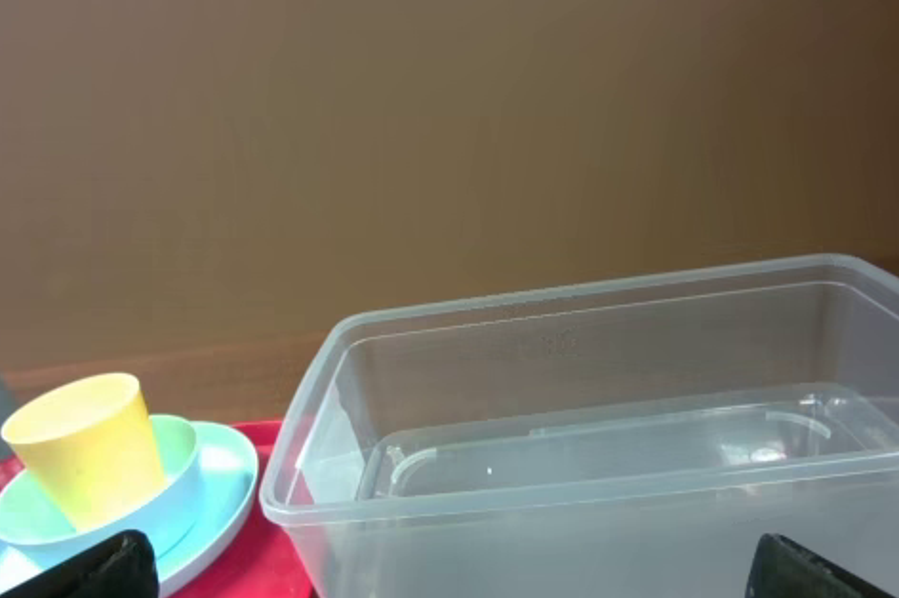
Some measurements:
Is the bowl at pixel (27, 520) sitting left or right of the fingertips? From what I can see, left.
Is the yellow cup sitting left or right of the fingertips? From what I can see, left.
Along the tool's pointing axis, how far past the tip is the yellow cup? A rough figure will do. 209mm forward.
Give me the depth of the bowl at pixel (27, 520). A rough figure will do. 353mm from the camera.
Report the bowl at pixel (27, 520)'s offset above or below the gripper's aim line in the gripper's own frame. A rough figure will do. It's 173mm down.
